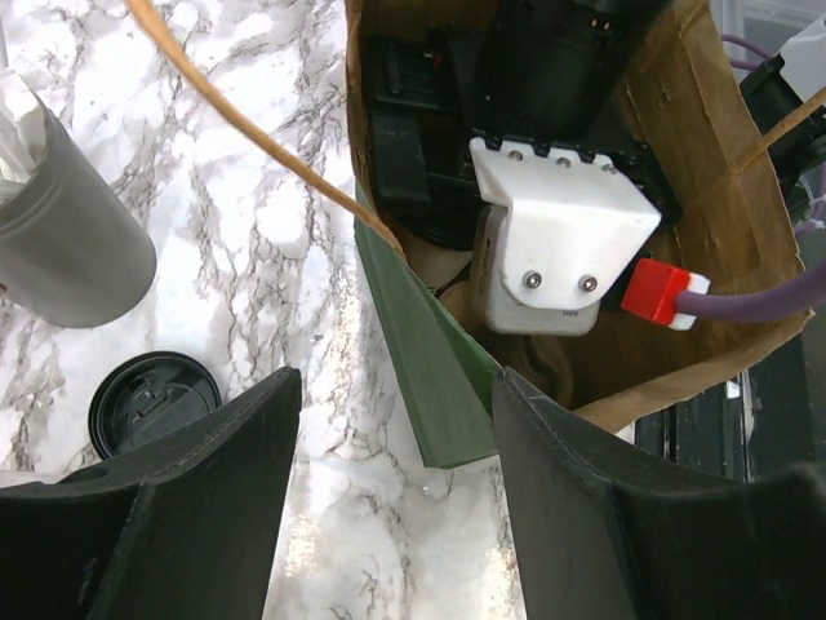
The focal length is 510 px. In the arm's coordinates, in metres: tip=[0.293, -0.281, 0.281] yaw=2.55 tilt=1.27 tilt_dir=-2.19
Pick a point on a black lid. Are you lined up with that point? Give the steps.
Black lid: pixel (161, 390)
Where the gripper would land if it went straight down: (381, 472)
Gap right in the image: about -0.170 m
Gap up in the image: about 0.058 m
Image right, in the arm's axes = (cos(yaw), sin(yaw)) = (cos(2.55), sin(2.55)) = (-0.830, 0.558)
Image up, in the arm's axes = (-sin(yaw), cos(yaw)) = (-0.558, -0.830)
Move = gap right * image right + gap up * image up = -0.170 * (-0.830, 0.558) + 0.058 * (-0.558, -0.830) = (0.109, -0.143) m
Goal = tip + move = (0.293, -0.281) + (0.109, -0.143) = (0.402, -0.424) m
Length of the move = sqrt(0.109^2 + (-0.143)^2) = 0.180 m
Lined up (within 0.02 m)? 0.180 >= 0.02, so no
